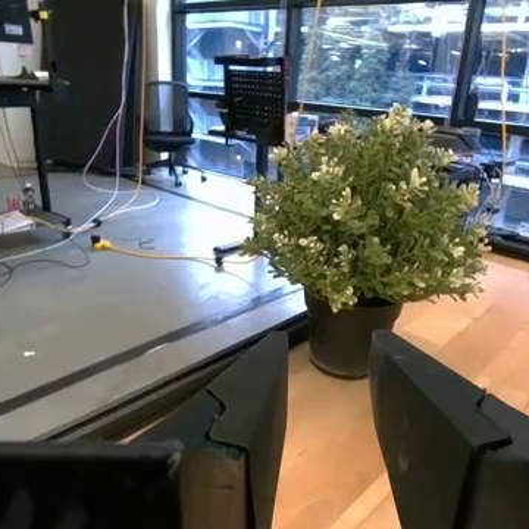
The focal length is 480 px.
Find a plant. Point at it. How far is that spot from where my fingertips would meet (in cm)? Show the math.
Where the fingertips would meet: pixel (332, 353), depth ≈ 11.0 cm
Plant: pixel (366, 235), depth ≈ 32.5 cm
Forward = object depth - fingertip depth = 32.5 - 11.0 = 21.5 cm
Right of the fingertips ≈ 4.3 cm
Down from the fingertips ≈ -4.3 cm
Distance = √(forward² + right² + down²) = √(21.5² + 4.3² + (-4.3)²) = 22.3 cm
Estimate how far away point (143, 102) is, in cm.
387.4
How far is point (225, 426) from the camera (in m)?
0.063
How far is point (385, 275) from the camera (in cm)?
33.3
